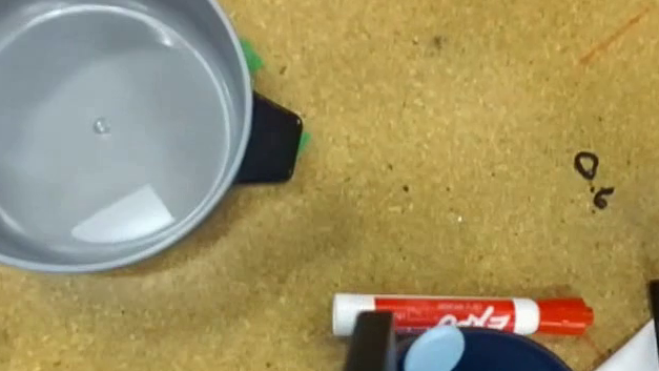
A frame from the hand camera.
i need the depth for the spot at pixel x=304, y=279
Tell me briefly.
Close to 34.1 cm.
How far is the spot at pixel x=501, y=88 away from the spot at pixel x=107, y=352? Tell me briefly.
It comes to 20.7 cm.
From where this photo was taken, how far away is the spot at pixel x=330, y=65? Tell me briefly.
It's roughly 35.3 cm from the lens.
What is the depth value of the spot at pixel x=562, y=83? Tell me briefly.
Depth: 36.1 cm.
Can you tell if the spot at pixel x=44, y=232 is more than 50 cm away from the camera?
nope
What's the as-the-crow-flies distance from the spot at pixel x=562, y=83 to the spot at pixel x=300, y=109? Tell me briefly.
I'd say 12.5 cm.
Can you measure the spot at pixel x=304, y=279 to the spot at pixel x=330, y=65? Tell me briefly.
They're about 9.5 cm apart.
